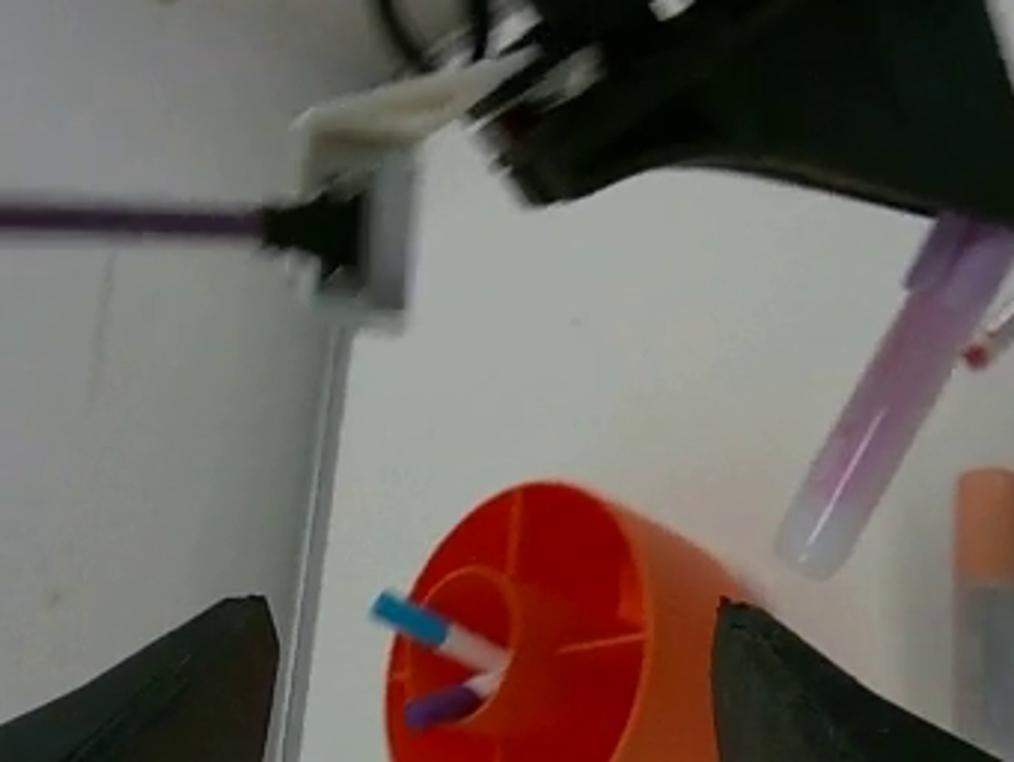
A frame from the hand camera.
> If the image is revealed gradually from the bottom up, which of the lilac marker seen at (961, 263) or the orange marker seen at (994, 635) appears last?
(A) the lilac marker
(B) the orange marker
A
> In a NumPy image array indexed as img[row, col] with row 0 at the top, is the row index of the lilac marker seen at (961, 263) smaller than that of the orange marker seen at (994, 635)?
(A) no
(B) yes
B
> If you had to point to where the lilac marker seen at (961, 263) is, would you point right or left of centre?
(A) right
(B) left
A
